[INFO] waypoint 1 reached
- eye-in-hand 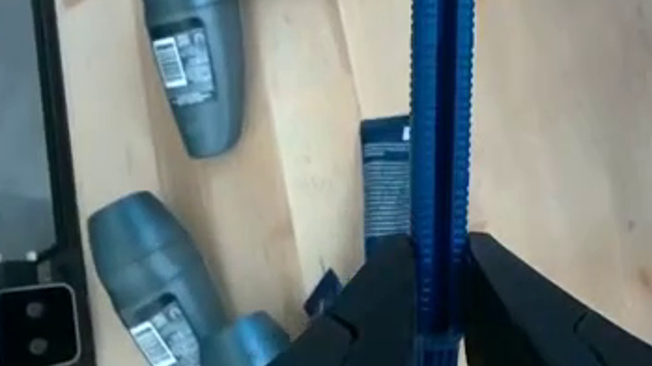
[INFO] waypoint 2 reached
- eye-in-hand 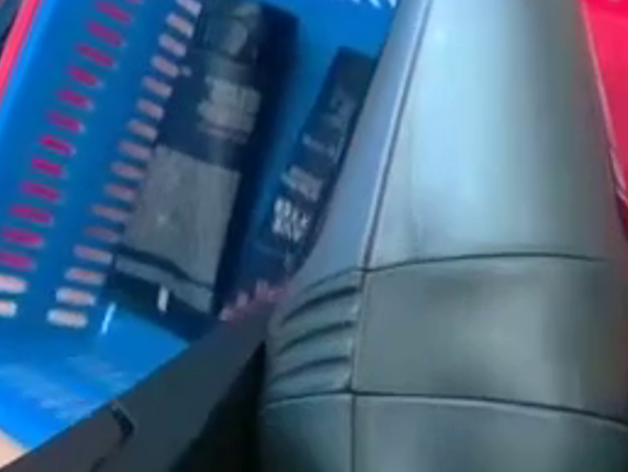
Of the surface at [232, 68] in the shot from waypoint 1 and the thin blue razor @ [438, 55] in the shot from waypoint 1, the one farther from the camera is the surface at [232, 68] in the shot from waypoint 1.
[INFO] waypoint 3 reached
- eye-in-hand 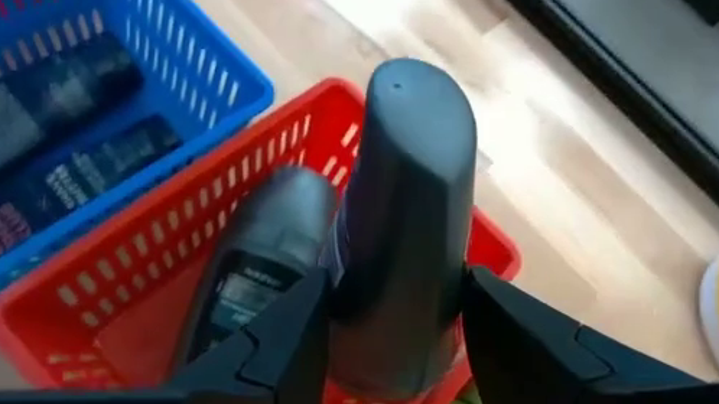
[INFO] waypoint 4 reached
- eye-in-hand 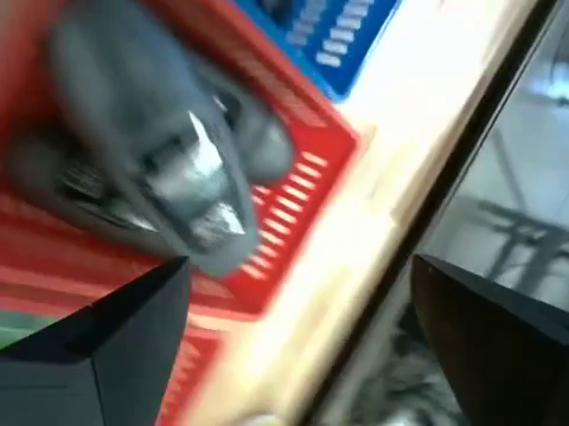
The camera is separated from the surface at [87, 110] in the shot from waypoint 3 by 8.1 inches.
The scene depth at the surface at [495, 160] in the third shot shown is 11.5 inches.
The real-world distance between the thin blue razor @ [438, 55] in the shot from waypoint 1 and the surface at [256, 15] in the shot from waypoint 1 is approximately 8.8 inches.
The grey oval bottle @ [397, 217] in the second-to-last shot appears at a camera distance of 3.1 inches.
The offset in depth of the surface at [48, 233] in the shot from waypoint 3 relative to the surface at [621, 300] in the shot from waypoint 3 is -5.0 inches.
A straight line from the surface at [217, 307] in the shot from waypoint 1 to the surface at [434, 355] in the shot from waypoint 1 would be 7.9 inches long.
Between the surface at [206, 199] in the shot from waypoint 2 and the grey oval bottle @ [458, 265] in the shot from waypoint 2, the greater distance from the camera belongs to the surface at [206, 199] in the shot from waypoint 2.
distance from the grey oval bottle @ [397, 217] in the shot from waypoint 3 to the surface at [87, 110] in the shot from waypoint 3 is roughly 7.2 inches
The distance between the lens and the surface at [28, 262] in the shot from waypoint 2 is 9.4 inches.
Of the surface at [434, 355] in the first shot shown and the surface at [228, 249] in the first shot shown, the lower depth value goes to the surface at [434, 355] in the first shot shown.
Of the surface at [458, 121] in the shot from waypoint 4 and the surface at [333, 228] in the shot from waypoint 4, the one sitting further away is the surface at [458, 121] in the shot from waypoint 4.
